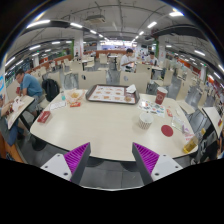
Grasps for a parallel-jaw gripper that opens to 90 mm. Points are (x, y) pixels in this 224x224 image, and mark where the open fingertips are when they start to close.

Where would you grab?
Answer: [[138, 119], [152, 124]]

